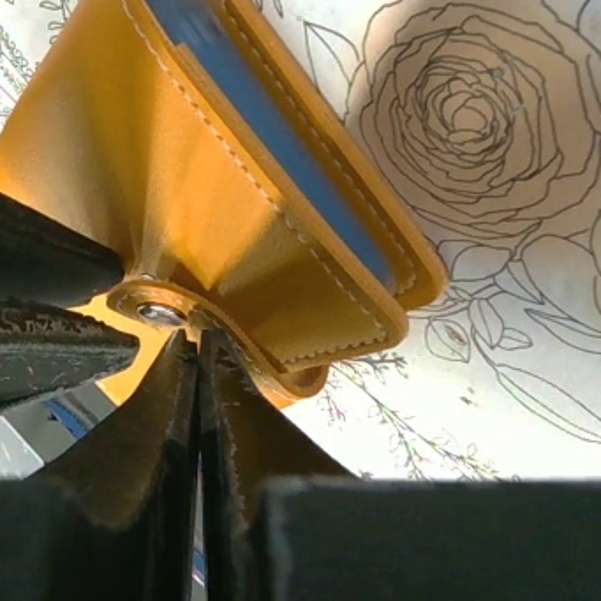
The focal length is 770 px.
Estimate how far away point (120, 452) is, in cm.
8.7
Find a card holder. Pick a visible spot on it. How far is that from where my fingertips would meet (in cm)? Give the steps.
Where the fingertips would meet: pixel (200, 344), depth ≈ 14.9 cm
Card holder: pixel (173, 145), depth ≈ 12.2 cm
Ahead = object depth − fingertip depth = 12.2 − 14.9 = -2.7 cm
Right of the fingertips ≈ -0.4 cm
Down from the fingertips ≈ -3.5 cm
Distance = √(ahead² + right² + down²) = √((-2.7)² + (-0.4)² + (-3.5)²) = 4.4 cm
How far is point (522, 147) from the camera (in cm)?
10.0
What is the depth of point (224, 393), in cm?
10.9
